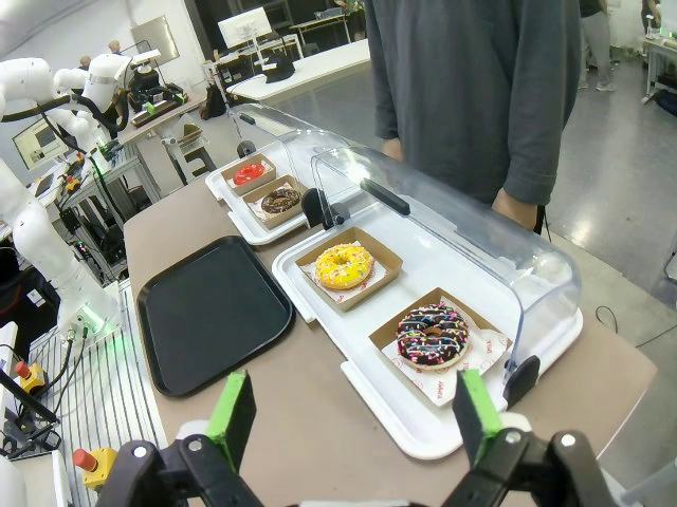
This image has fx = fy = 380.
Depth of pixel (x=623, y=35) from the viewer? (in m)
~3.11 m

Pixel (x=364, y=183) is how far from the yellow donut at (x=344, y=267)? (in m)
~0.16 m

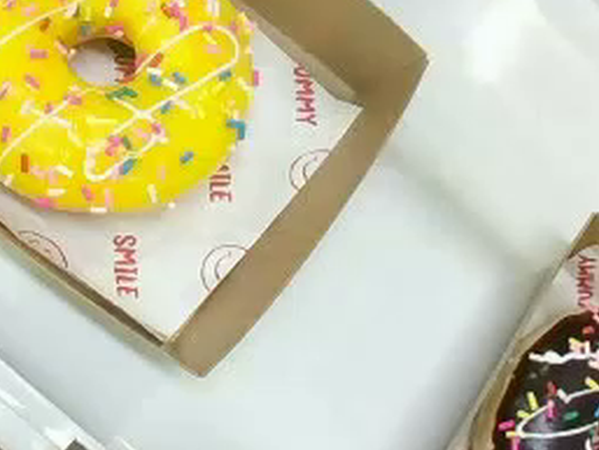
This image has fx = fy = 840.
Depth of the white tray at (x=423, y=297) from the viewer? (in m)
~0.28 m

Pixel (x=313, y=218) is how far from the white tray at (x=423, y=297)? (in m)
~0.05 m

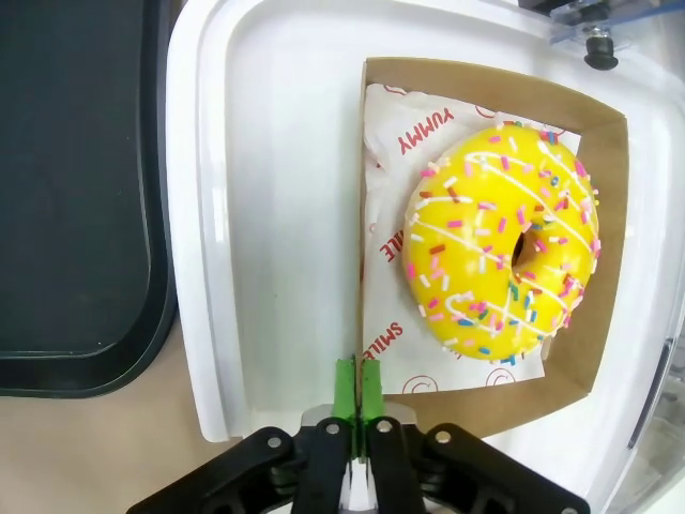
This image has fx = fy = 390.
Depth of the black tray at (x=75, y=182) from the viewer? (in m)
~0.12 m

Pixel (x=501, y=261) is how far from pixel (x=378, y=55)? (in m)
~0.08 m

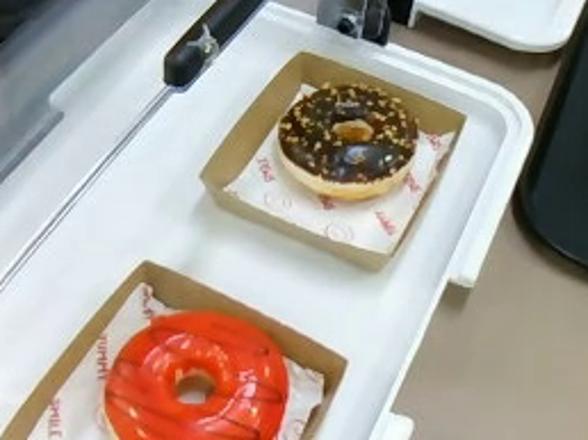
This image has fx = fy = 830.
Depth of the chocolate-iced donut at (x=347, y=135) from the viewer? (in m)
~0.55 m

The chocolate-iced donut at (x=347, y=135) is how far from pixel (x=1, y=103)? (in m)
~0.26 m

